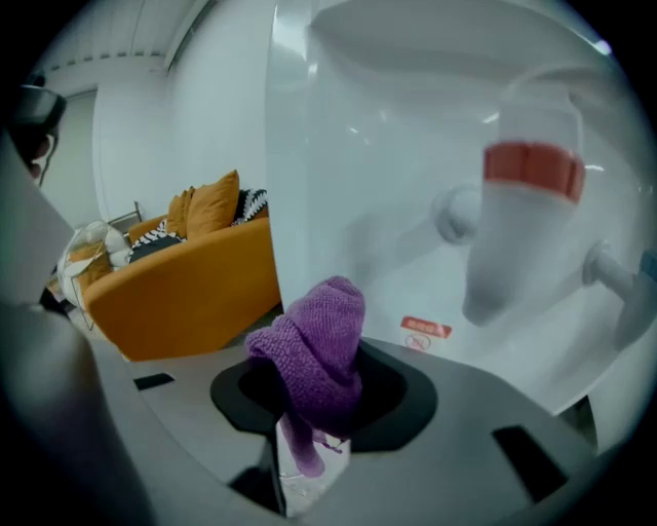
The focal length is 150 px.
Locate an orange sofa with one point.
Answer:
(191, 283)

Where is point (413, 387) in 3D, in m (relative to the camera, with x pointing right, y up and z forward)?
(0.032, -0.048, 0.045)

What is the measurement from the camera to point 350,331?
8.4 cm

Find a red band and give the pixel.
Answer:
(532,168)

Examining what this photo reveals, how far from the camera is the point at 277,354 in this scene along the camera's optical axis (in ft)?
0.214

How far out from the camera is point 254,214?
1.901ft

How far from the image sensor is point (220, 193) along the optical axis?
47.8 centimetres

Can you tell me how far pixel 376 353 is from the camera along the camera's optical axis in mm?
76

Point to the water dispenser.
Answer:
(410, 155)

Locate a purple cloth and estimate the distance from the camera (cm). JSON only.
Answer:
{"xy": [320, 347], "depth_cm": 7.3}

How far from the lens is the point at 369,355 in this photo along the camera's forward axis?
0.076 meters

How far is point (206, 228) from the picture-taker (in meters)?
0.485

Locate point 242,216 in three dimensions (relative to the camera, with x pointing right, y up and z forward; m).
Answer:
(-0.352, 0.183, 0.570)

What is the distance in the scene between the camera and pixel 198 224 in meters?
0.504
